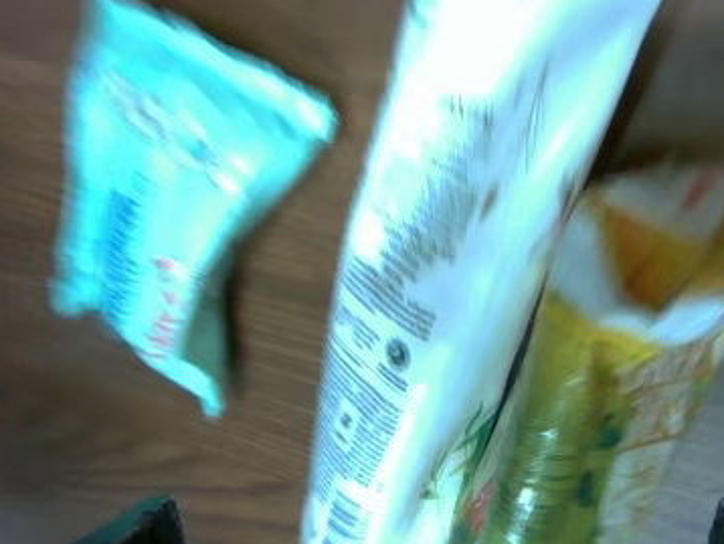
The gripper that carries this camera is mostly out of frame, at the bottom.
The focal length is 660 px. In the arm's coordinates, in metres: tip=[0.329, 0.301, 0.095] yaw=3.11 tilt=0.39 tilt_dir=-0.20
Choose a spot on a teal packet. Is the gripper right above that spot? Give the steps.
Teal packet: at (199, 132)
Where the gripper would land: (532, 379)
Offset right in the picture ≈ -0.109 m
Offset up in the picture ≈ 0.042 m
Picture right, in the arm's axes = (cos(yaw), sin(yaw)) = (cos(3.11), sin(3.11)) = (-1.000, 0.032)
Picture up, in the arm's axes = (-sin(yaw), cos(yaw)) = (-0.032, -1.000)
Move = offset right × picture right + offset up × picture up = -0.109 × (-1.000, 0.032) + 0.042 × (-0.032, -1.000) = (0.108, -0.045) m
Goal = tip + move = (0.329, 0.301) + (0.108, -0.045) = (0.437, 0.256) m
Length of the move = √(0.108² + (-0.045)²) = 0.117 m
Lined up (within 0.02 m)? 0.117 ≥ 0.02, so no
